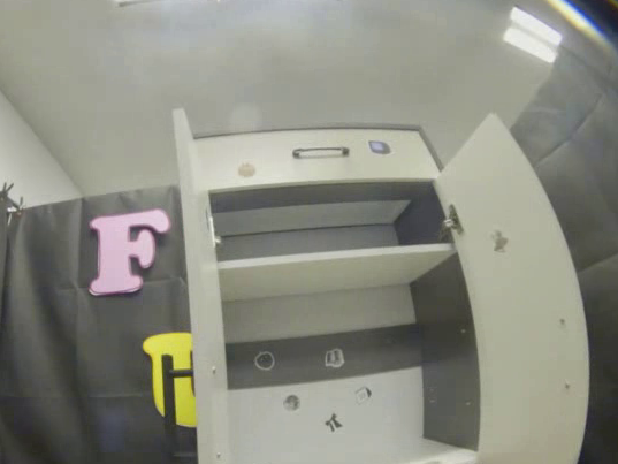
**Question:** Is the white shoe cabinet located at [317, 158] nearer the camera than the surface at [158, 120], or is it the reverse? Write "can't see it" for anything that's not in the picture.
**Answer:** the white shoe cabinet located at [317, 158]

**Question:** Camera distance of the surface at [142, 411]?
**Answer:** ~0.830 m

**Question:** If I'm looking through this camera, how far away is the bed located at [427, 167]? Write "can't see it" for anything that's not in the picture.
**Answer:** can't see it

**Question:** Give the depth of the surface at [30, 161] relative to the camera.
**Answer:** ~1.753 m

